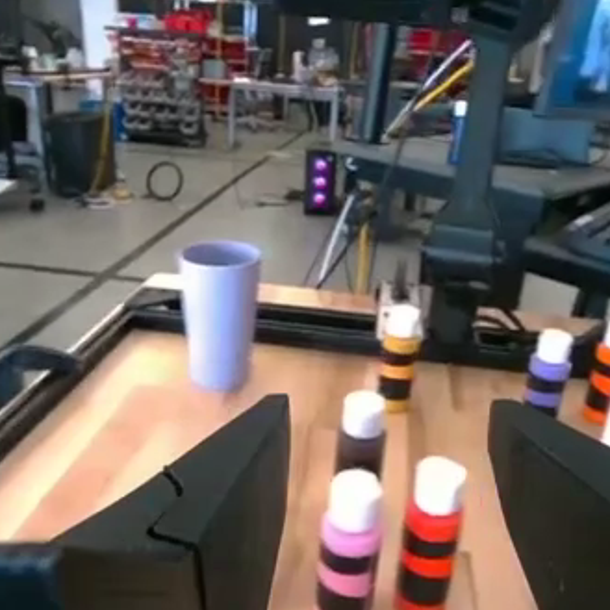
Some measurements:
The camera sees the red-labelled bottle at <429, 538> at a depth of 33.8 cm.
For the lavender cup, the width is 6.7 cm.
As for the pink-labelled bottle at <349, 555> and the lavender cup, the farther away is the lavender cup.
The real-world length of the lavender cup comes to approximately 14.5 cm.
